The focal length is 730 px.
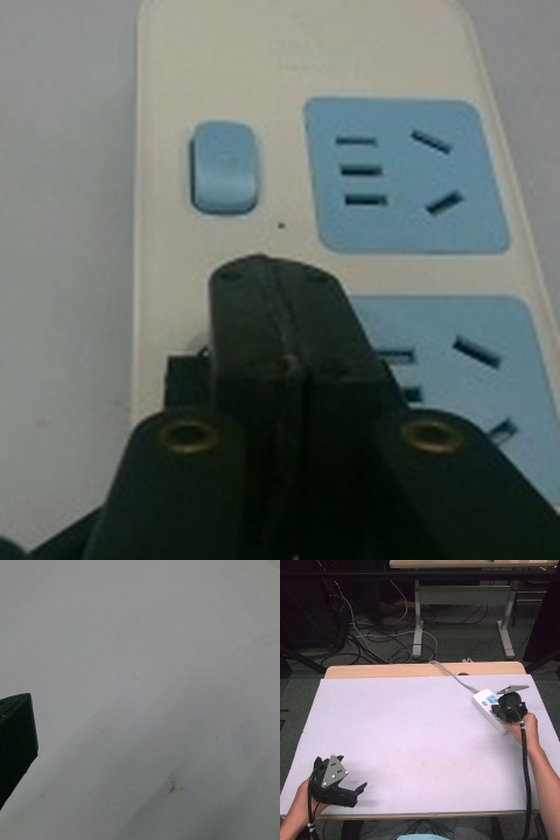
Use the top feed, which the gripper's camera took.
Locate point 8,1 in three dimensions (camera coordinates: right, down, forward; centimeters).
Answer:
(-7.0, -7.2, 18.1)

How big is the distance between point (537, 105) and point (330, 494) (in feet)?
0.478

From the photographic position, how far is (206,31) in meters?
0.145

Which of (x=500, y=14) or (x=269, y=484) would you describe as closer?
(x=269, y=484)

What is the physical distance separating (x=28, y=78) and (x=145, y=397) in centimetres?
11.1

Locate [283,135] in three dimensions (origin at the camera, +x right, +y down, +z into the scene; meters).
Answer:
(0.000, -0.026, 0.135)

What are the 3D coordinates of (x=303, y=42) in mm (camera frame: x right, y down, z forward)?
(4, -48, 148)

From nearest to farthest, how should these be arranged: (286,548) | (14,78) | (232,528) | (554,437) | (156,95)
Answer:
1. (232,528)
2. (286,548)
3. (554,437)
4. (156,95)
5. (14,78)

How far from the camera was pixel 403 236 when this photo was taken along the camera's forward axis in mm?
128

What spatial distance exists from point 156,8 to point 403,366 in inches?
3.45

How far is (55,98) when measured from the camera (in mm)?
168

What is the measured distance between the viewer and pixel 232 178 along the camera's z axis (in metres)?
0.126

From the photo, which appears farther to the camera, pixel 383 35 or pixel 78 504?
pixel 383 35

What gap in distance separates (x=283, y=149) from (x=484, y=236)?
0.126 ft

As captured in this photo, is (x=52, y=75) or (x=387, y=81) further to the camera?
(x=52, y=75)

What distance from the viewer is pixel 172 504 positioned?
0.199 ft

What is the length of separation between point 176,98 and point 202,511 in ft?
0.308

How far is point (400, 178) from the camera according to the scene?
0.134 meters

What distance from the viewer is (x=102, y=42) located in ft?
0.587

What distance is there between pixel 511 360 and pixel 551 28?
124 millimetres

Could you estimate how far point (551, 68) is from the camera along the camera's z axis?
199mm

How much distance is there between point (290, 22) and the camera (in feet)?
0.492

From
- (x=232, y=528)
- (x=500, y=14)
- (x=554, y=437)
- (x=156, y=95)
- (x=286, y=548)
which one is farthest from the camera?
(x=500, y=14)
